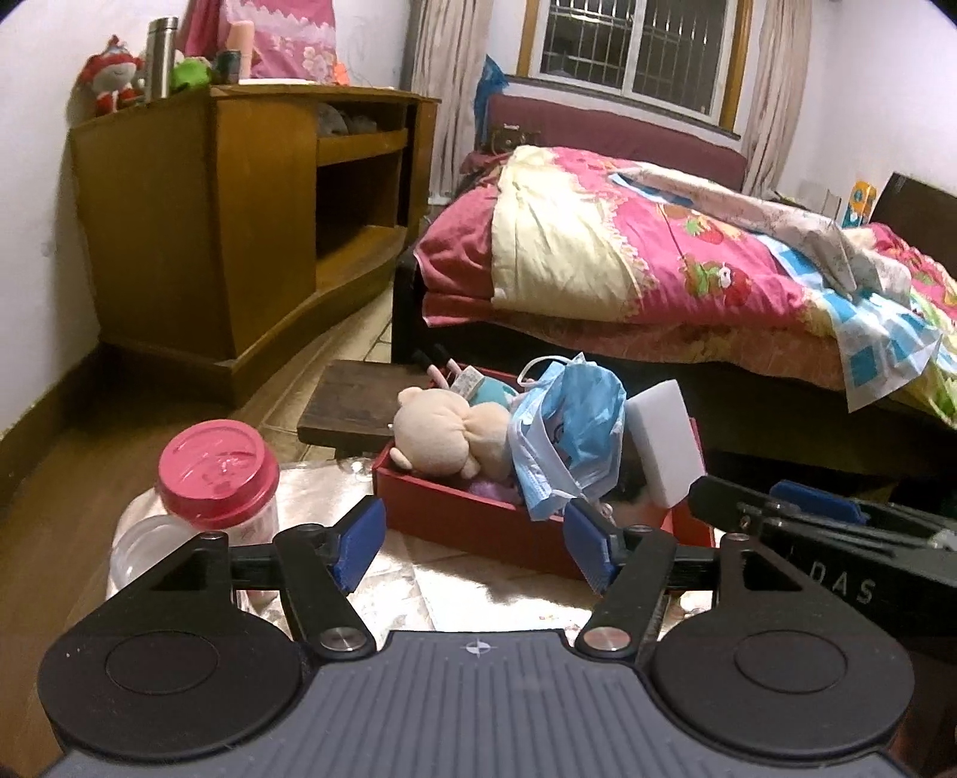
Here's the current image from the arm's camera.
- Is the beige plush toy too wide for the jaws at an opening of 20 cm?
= No.
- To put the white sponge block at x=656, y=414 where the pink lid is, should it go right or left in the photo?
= left
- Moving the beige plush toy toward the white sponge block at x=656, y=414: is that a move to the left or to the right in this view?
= right
